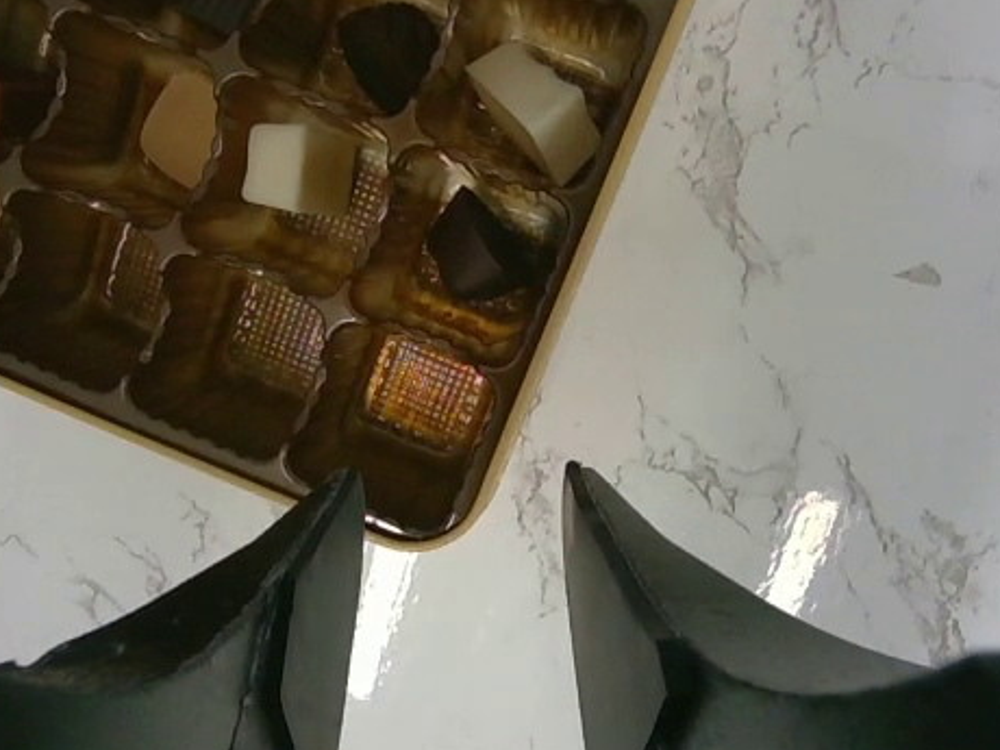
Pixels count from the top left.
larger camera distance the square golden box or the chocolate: square golden box
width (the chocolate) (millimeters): 21
